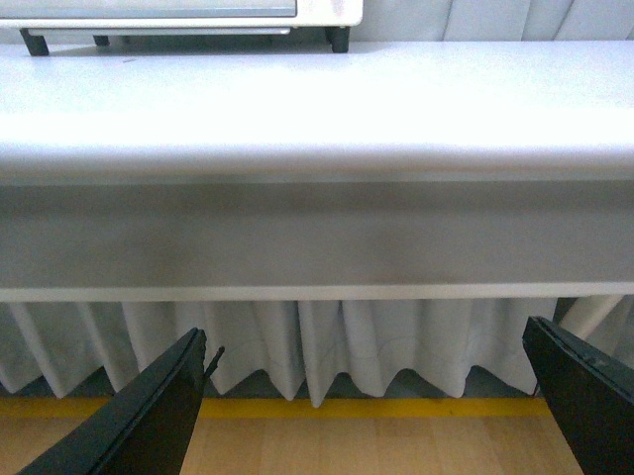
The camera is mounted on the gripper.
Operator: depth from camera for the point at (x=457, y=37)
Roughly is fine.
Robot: By my estimate, the point at (x=457, y=37) is 21 inches from the camera.
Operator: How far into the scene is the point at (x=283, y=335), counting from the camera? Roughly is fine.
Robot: In this image, the depth of the point at (x=283, y=335) is roughly 31 inches.
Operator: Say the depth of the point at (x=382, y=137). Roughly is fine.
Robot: By my estimate, the point at (x=382, y=137) is 8 inches from the camera.
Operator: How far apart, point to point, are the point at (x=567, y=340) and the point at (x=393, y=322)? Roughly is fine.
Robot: The distance separating the point at (x=567, y=340) and the point at (x=393, y=322) is roughly 29 inches.
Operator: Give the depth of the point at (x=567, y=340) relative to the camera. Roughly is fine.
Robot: The camera depth at the point at (x=567, y=340) is 3 inches.
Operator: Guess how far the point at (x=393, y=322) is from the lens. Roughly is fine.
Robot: Seen from the camera, the point at (x=393, y=322) lies at a depth of 31 inches.
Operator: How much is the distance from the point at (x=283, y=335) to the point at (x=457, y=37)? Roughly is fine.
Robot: As the crow flies, the point at (x=283, y=335) to the point at (x=457, y=37) is 23 inches.
